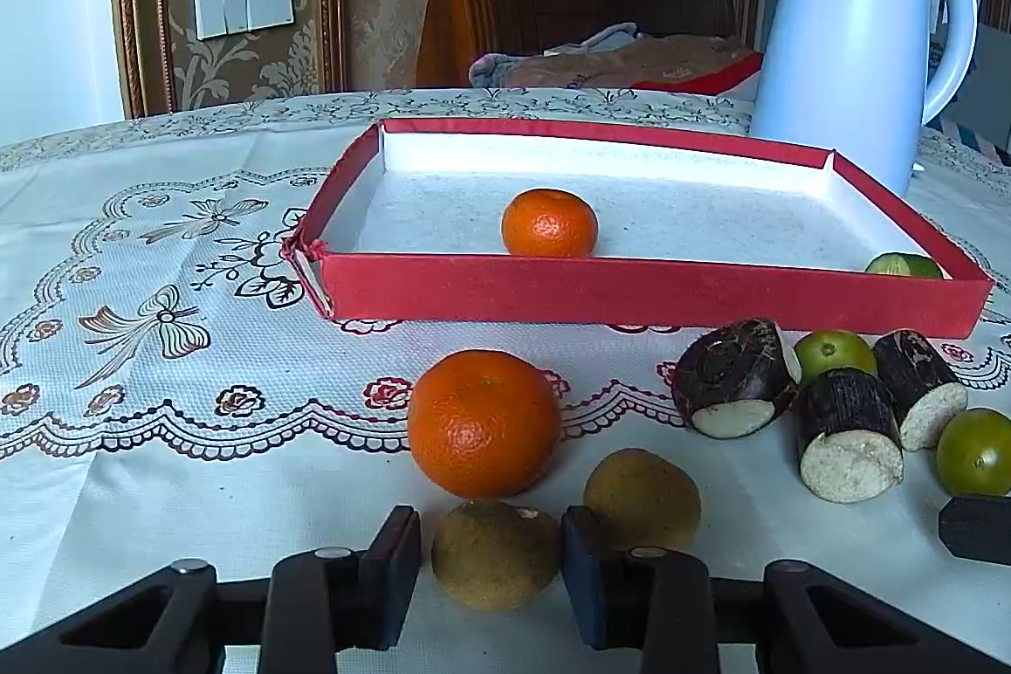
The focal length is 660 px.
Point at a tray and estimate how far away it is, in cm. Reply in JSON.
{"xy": [654, 297], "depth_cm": 25.3}
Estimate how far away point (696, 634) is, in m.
0.076
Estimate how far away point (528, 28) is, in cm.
129.5
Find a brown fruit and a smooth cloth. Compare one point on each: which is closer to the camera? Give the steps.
Brown fruit: pixel (497, 554), depth ≈ 14.2 cm
Smooth cloth: pixel (17, 275), depth ≈ 29.6 cm
Depths: 14.2 < 29.6
Answer: brown fruit
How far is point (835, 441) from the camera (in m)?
0.172
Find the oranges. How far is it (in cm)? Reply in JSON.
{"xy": [484, 423], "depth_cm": 17.1}
